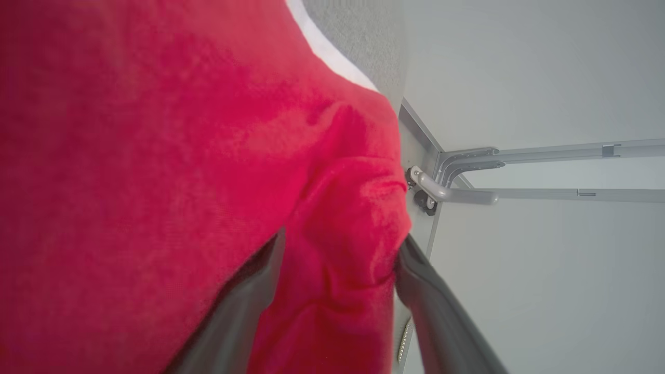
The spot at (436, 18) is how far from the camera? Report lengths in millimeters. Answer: 432
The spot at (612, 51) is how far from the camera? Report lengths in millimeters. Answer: 362
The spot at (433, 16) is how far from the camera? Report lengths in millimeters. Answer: 432
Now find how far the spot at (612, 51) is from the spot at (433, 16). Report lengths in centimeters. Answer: 27.9
